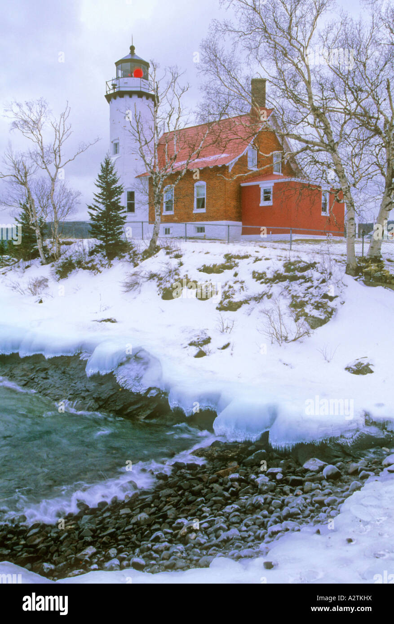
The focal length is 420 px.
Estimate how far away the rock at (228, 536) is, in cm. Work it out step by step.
Edges: (217, 540), (239, 531)
Real size: about 28.6 cm
Size in pixels = sqrt((239 - 217)^2 + (540 - 531)^2) = 24 px
Depth = focal length * real size / size in pixels = 420 * 28.6 / 24 = 500.5 cm
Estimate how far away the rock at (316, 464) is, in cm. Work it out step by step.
Edges: (302, 466), (327, 464)
Real size: about 40.3 cm
Size in pixels = sqrt((327 - 302)^2 + (466 - 464)^2) = 25 px
Depth = focal length * real size / size in pixels = 420 * 40.3 / 25 = 677.0 cm
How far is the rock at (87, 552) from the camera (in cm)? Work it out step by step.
Edges: (79, 558), (95, 547)
Real size: about 22.9 cm
Size in pixels = sqrt((95 - 79)^2 + (558 - 547)^2) = 19 px
Depth = focal length * real size / size in pixels = 420 * 22.9 / 19 = 506.2 cm
